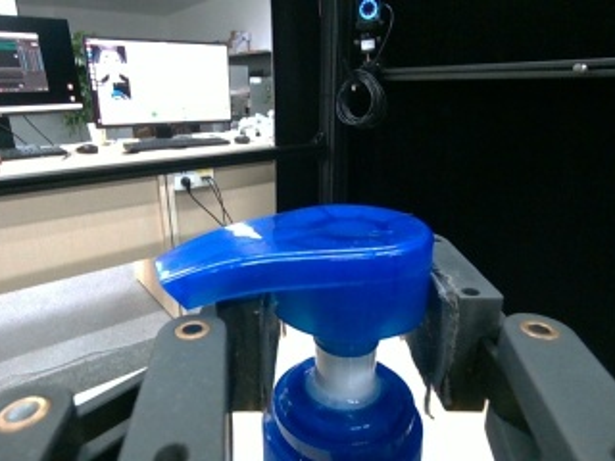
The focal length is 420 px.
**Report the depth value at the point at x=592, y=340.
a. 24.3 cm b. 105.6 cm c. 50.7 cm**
b. 105.6 cm

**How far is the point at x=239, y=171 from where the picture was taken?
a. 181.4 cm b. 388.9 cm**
a. 181.4 cm

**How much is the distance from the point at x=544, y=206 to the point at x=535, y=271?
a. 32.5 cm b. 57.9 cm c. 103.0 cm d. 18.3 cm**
d. 18.3 cm

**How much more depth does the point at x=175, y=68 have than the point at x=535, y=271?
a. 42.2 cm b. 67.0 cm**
b. 67.0 cm

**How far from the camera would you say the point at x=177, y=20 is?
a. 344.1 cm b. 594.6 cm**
b. 594.6 cm

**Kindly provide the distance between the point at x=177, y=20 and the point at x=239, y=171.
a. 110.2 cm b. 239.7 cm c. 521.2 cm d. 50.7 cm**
c. 521.2 cm

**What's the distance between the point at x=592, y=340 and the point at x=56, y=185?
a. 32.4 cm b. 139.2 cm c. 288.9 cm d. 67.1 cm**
b. 139.2 cm

